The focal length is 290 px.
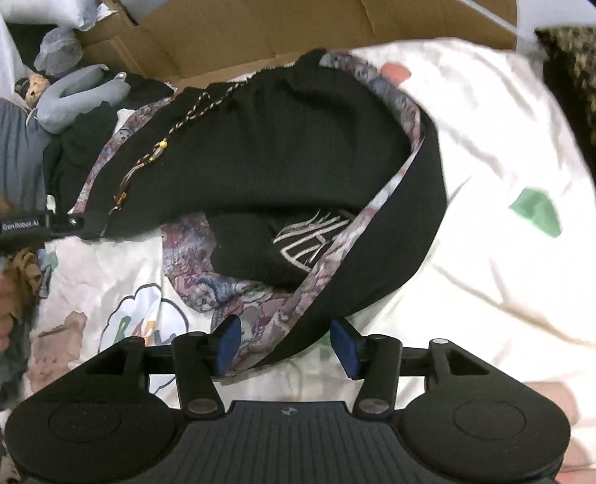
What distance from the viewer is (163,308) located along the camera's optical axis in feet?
0.849

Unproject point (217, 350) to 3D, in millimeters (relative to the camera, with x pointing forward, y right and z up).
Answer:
(83, -25, -33)

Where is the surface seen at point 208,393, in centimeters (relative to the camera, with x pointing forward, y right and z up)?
(5.9, -2.1, -3.5)

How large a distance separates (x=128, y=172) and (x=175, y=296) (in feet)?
0.720

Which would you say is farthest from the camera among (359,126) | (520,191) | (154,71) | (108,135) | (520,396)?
(154,71)

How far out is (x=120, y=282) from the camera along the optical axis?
309 millimetres

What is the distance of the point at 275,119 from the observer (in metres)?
0.298

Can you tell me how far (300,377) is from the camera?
0.593ft

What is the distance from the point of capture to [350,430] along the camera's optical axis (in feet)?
0.159

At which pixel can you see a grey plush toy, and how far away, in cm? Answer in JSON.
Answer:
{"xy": [79, 94], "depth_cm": 46.3}

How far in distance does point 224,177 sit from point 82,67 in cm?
77.1

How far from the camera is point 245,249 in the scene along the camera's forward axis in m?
0.236

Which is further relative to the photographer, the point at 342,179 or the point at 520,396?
the point at 342,179

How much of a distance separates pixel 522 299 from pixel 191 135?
0.387 meters

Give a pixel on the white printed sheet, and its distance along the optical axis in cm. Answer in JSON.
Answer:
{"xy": [489, 223], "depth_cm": 18.6}

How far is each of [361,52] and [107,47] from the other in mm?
655

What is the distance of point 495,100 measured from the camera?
233 millimetres

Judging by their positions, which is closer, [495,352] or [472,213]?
[495,352]

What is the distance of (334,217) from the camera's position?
0.224 metres
